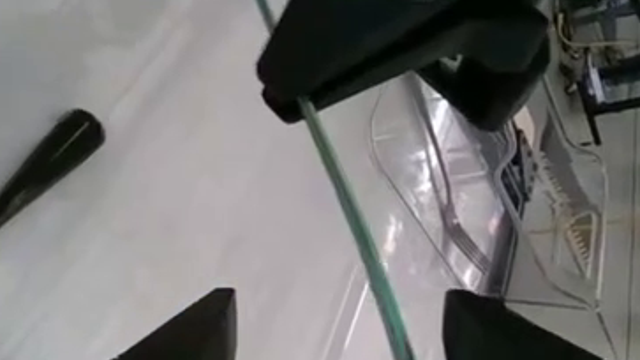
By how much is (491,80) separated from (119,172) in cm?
16.3

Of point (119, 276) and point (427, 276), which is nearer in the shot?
point (119, 276)

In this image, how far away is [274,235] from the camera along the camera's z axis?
33.8 cm

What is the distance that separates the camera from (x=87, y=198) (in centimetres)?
24.0

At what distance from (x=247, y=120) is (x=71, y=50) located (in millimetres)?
112

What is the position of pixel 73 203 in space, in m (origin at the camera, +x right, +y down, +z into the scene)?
(-0.104, 0.010, 0.234)

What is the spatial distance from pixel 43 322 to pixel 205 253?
0.302 ft

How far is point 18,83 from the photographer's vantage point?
22.3 centimetres

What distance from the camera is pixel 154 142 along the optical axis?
275mm

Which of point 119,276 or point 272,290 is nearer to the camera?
point 119,276

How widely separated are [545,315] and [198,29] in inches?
19.02

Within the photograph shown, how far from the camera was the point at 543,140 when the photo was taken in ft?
2.390

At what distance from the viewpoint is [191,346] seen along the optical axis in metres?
0.077

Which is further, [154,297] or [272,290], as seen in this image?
[272,290]

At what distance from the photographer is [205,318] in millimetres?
88

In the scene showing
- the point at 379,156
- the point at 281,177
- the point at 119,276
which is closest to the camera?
the point at 119,276

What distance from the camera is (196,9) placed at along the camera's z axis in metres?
0.313

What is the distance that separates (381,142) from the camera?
0.461m

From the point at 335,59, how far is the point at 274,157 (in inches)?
8.76

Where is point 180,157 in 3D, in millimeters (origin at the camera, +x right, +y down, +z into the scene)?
(-71, -11, 287)

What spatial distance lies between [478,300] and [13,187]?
185mm

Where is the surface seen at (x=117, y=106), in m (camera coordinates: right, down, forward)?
(-0.094, -0.034, 0.260)

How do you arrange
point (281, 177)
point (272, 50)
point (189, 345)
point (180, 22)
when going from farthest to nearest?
point (281, 177)
point (180, 22)
point (272, 50)
point (189, 345)
